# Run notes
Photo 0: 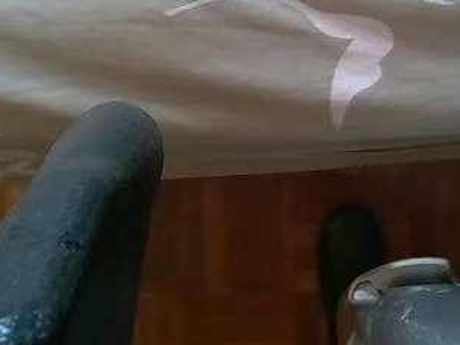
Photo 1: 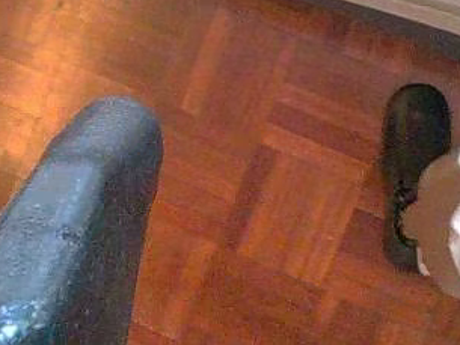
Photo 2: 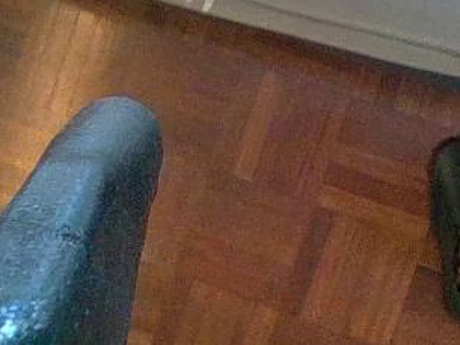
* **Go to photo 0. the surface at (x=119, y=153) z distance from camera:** 3 inches
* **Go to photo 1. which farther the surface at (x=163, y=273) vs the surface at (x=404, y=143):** The surface at (x=163, y=273)
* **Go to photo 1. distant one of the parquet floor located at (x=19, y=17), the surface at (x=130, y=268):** The parquet floor located at (x=19, y=17)
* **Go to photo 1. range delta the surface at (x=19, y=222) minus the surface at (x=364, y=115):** -23 inches
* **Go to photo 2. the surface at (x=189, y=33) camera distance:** 27 inches
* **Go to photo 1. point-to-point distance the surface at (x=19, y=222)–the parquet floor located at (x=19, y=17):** 28 inches
